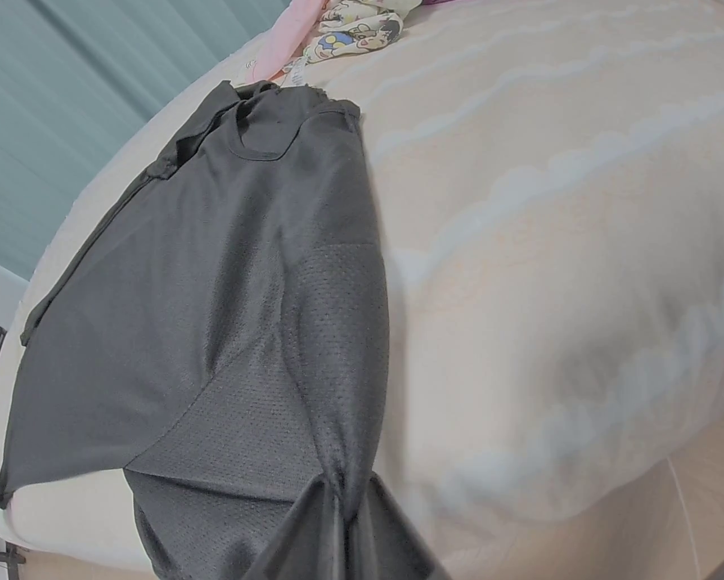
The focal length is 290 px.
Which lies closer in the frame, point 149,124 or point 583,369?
point 583,369

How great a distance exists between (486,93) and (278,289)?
16.3 centimetres

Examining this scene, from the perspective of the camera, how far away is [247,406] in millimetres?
99

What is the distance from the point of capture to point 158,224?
218 millimetres

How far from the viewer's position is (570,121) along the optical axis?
4.66 inches

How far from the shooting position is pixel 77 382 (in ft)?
0.52

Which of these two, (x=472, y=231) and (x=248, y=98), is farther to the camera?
(x=248, y=98)

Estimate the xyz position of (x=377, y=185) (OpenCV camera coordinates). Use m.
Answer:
(0.008, -0.051, 0.140)

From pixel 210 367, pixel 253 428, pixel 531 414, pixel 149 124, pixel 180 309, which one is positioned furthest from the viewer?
pixel 149 124

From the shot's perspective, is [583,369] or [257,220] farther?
[257,220]

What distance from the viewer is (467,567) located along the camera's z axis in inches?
2.21

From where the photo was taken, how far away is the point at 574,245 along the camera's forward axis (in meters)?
0.09

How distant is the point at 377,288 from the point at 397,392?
34 mm

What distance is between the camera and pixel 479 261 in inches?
3.96

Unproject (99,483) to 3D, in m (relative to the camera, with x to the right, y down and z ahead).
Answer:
(-0.160, 0.115, 0.112)

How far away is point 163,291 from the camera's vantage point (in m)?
0.16

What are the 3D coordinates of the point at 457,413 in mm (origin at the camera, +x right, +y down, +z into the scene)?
(28, 35, 79)

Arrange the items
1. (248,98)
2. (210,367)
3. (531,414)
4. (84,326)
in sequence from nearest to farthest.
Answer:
(531,414), (210,367), (84,326), (248,98)

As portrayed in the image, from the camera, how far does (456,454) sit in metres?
0.07

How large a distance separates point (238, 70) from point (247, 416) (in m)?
0.71

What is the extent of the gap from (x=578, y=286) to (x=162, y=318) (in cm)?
19.9

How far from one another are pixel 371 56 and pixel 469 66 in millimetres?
120

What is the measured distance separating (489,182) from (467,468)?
0.11 meters
